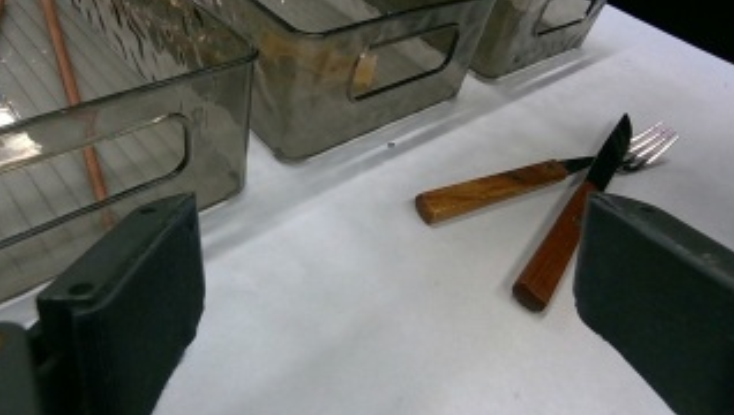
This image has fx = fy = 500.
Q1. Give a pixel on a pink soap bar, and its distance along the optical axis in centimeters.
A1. not visible

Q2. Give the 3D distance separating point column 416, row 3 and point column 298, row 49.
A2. 16.0 cm

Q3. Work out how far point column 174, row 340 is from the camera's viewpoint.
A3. 8.2 cm

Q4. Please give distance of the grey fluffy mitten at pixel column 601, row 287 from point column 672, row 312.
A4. grey fluffy mitten not visible

